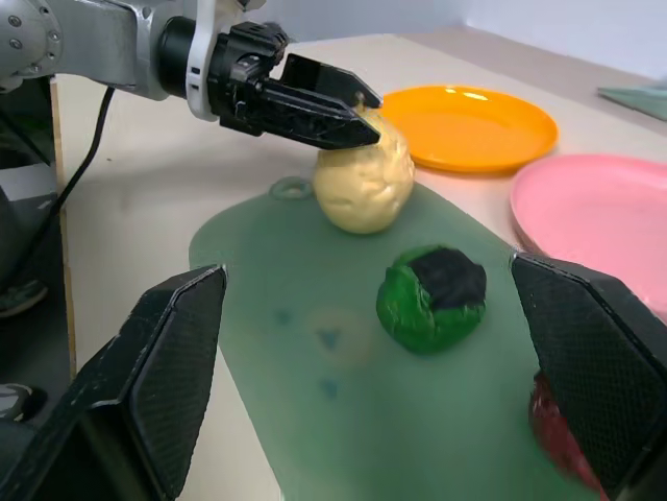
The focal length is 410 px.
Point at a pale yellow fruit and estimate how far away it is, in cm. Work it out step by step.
Pixel: (362, 185)
Edges: (326, 215), (405, 140)
Span in pixels = sqrt((405 - 326)^2 + (215 - 140)^2) = 109 px
Real span ≈ 7.3 cm
Depth = focal length * real span / span in pixels = 410 * 7.3 / 109 = 27.5 cm
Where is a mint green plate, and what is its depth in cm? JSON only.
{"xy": [360, 420], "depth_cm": 20.0}
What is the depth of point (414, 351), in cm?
21.9
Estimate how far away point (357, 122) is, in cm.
24.4
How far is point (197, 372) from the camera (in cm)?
7.8
